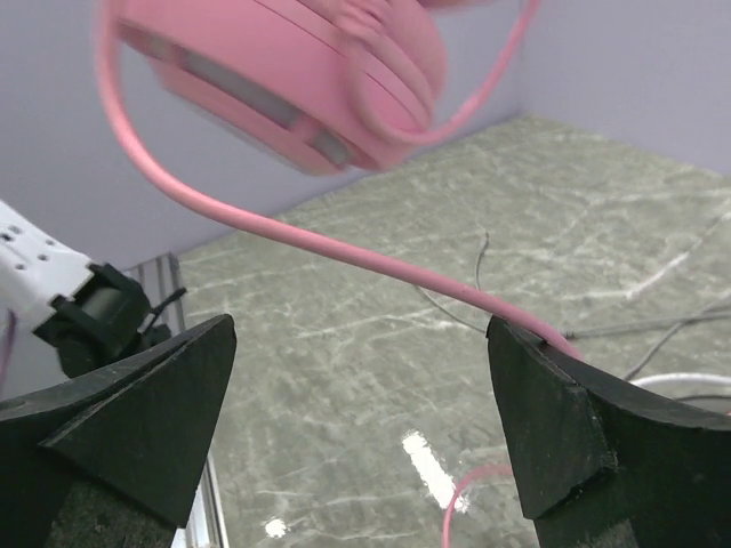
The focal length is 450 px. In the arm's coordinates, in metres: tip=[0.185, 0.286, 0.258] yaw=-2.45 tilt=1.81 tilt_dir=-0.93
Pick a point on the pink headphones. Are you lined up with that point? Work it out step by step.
Pink headphones: at (334, 82)
Going straight down, the gripper lands at: (357, 327)
Gap right in the image ≈ 0.013 m, after correcting for the viewing angle (in raw pixels, the point is left of the landing spot)
Gap up in the image ≈ 0.000 m
Image right, in the arm's axes = (cos(yaw), sin(yaw)) = (cos(-2.45), sin(-2.45)) = (-0.770, -0.638)
Image up, in the arm's axes = (-sin(yaw), cos(yaw)) = (0.638, -0.770)
Move = gap right × image right + gap up × image up = 0.013 × (-0.770, -0.638) + 0.000 × (0.638, -0.770) = (-0.010, -0.008) m
Goal = tip + move = (0.185, 0.286) + (-0.010, -0.008) = (0.175, 0.278) m
Distance to move = √((-0.010)² + (-0.008)²) = 0.013 m
Lined up (within 0.02 m)? 0.013 < 0.02, so yes
